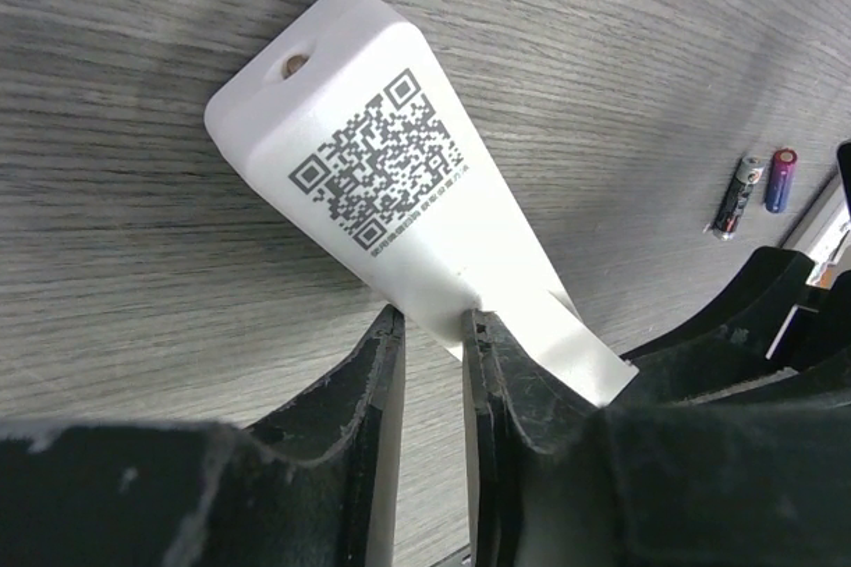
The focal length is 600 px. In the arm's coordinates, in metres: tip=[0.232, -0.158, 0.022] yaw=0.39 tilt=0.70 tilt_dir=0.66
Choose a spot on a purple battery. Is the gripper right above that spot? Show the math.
Purple battery: at (783, 172)
Going straight down, the gripper lands at: (439, 318)
Gap right in the picture: about 0.226 m
Gap up in the picture: about -0.054 m (as if seen from straight overhead; perspective puts the point's pixel above the landing spot)
Picture right, in the arm's axes = (cos(yaw), sin(yaw)) = (cos(0.39), sin(0.39)) = (0.925, 0.380)
Picture up, in the arm's axes = (-sin(yaw), cos(yaw)) = (-0.380, 0.925)
Move = gap right * picture right + gap up * picture up = 0.226 * (0.925, 0.380) + (-0.054) * (-0.380, 0.925) = (0.230, 0.036) m
Target = tip + move = (0.232, -0.158) + (0.230, 0.036) = (0.462, -0.122) m
Distance to move = sqrt(0.230^2 + 0.036^2) = 0.233 m
Lined up (within 0.02 m)? 0.233 >= 0.02, so no
